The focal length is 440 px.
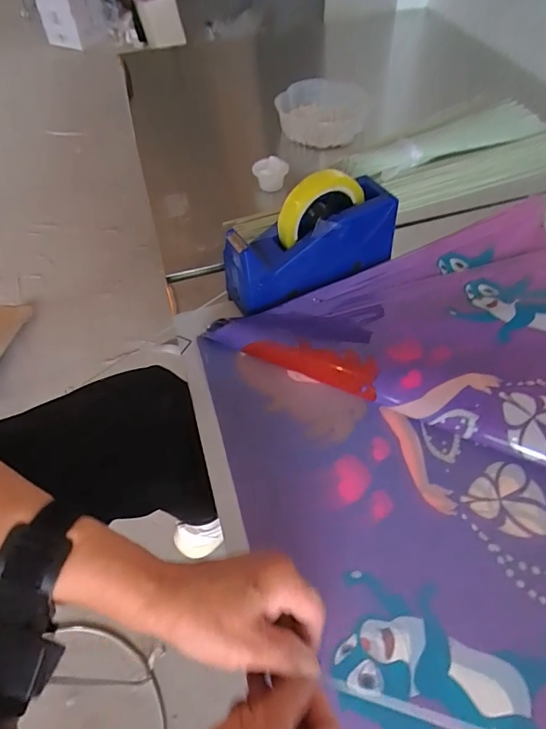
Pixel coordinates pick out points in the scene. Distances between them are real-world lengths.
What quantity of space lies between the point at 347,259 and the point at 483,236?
20.2 cm

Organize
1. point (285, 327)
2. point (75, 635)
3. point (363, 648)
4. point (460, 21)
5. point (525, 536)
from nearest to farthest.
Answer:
point (363, 648) → point (525, 536) → point (285, 327) → point (75, 635) → point (460, 21)

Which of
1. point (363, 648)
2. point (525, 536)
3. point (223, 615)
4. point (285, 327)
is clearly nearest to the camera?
point (223, 615)

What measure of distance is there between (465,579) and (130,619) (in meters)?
0.255

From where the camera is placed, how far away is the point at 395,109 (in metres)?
1.421

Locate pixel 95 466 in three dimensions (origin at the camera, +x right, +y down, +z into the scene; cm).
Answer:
(-17.1, 9.8, 42.6)

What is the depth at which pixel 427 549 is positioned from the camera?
36.5 centimetres

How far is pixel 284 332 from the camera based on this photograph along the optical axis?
1.549ft

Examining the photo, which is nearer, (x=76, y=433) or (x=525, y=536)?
(x=525, y=536)

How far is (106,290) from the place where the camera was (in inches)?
47.70

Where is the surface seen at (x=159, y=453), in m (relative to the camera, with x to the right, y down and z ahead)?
(-0.114, 0.089, 0.444)

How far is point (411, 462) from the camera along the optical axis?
40.7 centimetres

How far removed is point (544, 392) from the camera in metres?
0.407

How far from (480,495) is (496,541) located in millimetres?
39

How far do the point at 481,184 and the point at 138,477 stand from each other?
0.617 meters

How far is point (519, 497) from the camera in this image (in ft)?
1.261

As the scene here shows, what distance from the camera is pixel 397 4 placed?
41.69 inches

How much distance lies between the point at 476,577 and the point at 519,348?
0.226 meters

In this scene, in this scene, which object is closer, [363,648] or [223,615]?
[223,615]

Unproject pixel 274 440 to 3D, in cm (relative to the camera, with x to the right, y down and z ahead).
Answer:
(0.2, 7.5, 43.4)

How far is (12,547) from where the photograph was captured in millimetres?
242

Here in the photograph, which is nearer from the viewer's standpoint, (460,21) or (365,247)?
(365,247)
